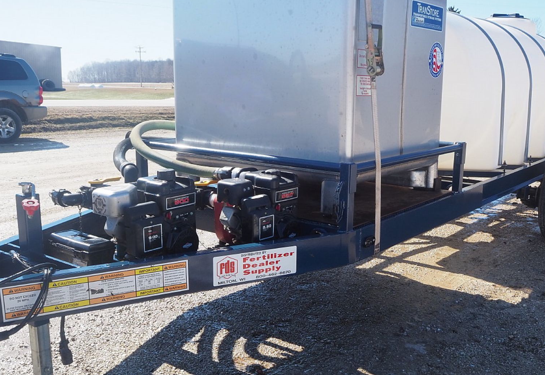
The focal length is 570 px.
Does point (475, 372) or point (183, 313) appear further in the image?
point (183, 313)

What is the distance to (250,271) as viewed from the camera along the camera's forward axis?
2982mm

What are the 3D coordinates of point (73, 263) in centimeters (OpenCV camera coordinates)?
(-106, 41, 310)

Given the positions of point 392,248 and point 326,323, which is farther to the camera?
point 392,248

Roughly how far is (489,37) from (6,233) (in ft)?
17.0

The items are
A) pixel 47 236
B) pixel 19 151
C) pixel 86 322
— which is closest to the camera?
pixel 47 236

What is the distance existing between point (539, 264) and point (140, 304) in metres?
3.60

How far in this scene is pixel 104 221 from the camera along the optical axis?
11.9 ft

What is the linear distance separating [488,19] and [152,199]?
5.87 meters

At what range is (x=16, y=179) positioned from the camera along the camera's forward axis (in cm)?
886

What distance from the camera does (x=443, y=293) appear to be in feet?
15.0

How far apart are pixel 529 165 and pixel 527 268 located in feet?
3.97

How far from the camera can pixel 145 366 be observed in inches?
132

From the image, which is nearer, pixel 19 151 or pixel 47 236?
pixel 47 236

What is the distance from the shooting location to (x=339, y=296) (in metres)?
4.44

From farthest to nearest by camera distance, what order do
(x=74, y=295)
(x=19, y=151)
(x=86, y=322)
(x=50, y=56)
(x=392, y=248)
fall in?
(x=50, y=56) > (x=19, y=151) > (x=392, y=248) > (x=86, y=322) > (x=74, y=295)

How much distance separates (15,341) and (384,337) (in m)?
2.35

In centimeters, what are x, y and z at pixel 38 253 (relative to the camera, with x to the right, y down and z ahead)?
(-120, 34, 298)

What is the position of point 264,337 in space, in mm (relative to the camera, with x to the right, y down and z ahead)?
(-49, 976, 3735)

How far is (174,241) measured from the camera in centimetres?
304

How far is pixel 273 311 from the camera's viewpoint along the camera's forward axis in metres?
4.15

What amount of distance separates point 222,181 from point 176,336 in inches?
47.2

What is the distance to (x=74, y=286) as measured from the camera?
2596 mm
